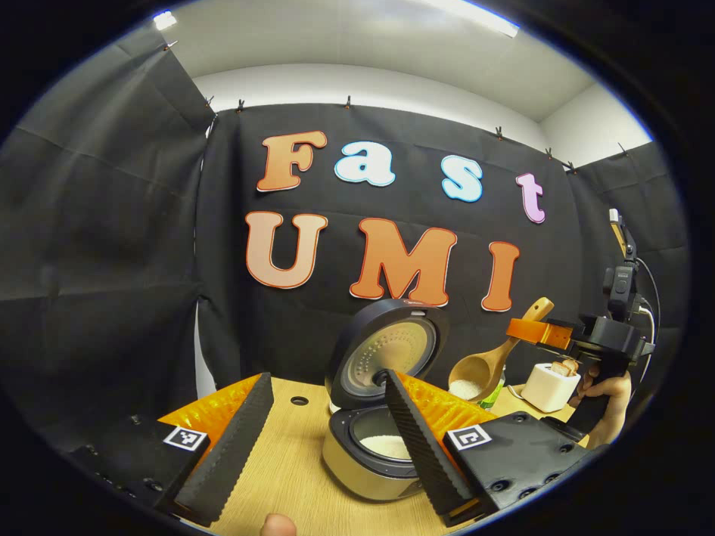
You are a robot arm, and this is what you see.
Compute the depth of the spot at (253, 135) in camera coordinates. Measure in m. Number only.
0.865

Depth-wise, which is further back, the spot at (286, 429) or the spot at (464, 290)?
spot at (464, 290)

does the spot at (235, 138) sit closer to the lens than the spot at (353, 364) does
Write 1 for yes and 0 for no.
0

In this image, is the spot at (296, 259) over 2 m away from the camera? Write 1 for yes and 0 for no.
0

